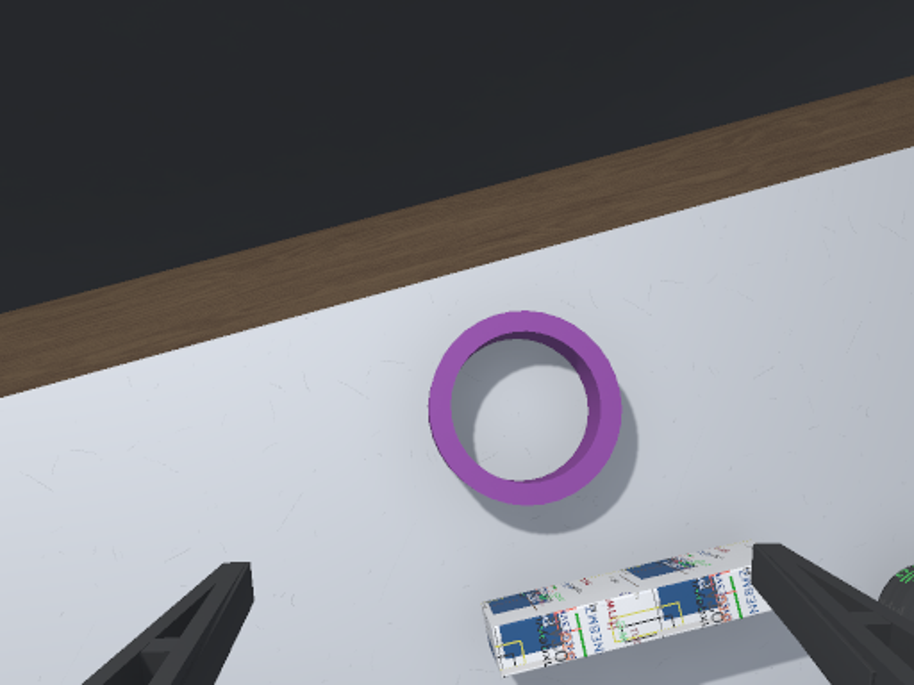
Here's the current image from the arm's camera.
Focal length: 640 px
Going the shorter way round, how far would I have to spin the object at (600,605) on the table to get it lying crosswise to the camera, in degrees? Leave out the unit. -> 12
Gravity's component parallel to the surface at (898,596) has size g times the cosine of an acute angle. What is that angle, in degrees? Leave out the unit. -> 0
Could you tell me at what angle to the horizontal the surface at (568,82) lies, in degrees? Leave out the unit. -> 90
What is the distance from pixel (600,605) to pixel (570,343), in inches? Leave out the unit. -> 5
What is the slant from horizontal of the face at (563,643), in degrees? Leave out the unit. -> 0
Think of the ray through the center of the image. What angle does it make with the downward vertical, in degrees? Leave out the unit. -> 10
